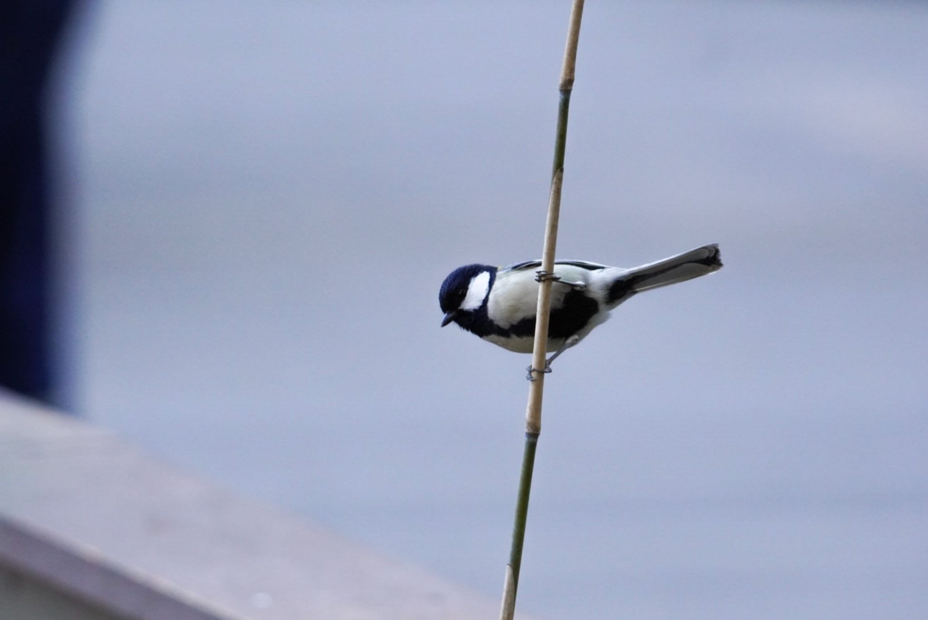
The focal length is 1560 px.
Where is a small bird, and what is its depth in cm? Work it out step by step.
Location: (572, 296)
Edge pixels: (443, 318), (719, 268)
Size in pixels = sqrt((719 - 443)^2 + (318 - 268)^2) = 280 px
True size ≈ 13.5 cm
Distance from the camera = focal length * true size / size in pixels = 1560 * 13.5 / 280 = 75.2 cm
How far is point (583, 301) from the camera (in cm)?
75.3
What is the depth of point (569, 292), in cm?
76.2
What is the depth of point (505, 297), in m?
0.759
